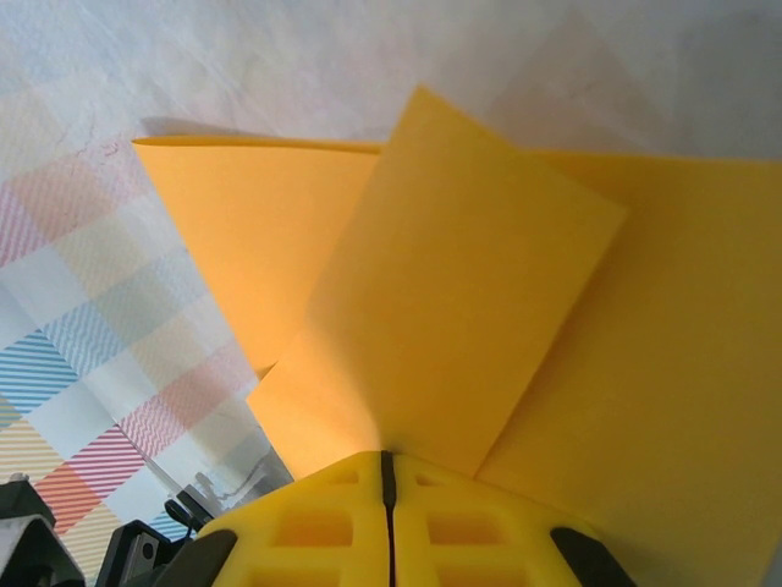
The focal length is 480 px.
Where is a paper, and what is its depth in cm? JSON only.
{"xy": [468, 251], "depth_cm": 4.7}
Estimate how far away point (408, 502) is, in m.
0.069
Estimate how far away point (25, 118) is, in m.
0.122
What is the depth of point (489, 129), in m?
0.039
